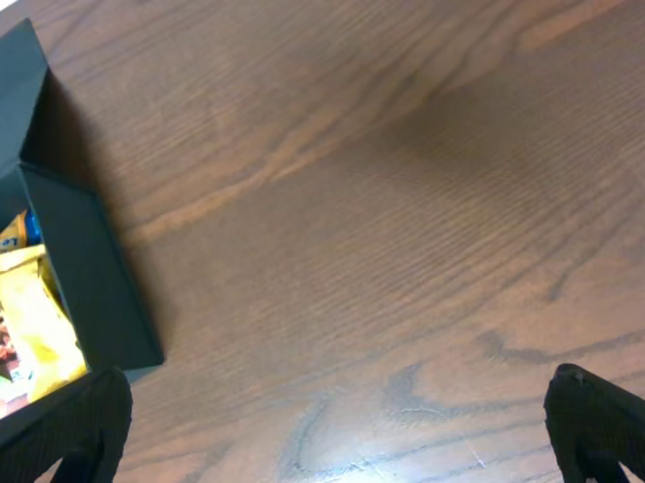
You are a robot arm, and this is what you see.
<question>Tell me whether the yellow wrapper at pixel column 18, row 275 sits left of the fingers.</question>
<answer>Yes.</answer>
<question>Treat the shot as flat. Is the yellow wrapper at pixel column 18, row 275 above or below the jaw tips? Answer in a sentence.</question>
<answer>The yellow wrapper at pixel column 18, row 275 appears above the jaw tips in the shot.</answer>
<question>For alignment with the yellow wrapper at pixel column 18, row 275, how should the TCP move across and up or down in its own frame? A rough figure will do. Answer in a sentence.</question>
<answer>The sideways and vertical offset from the gripper's axis to the yellow wrapper at pixel column 18, row 275 is 0.23 m left and 0.09 m down.</answer>
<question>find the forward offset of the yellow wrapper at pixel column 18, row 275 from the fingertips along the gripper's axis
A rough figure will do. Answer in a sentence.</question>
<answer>Ignoring sideways offset, the yellow wrapper at pixel column 18, row 275 is ahead of the fingertips along the tool axis by 0.21 m.</answer>
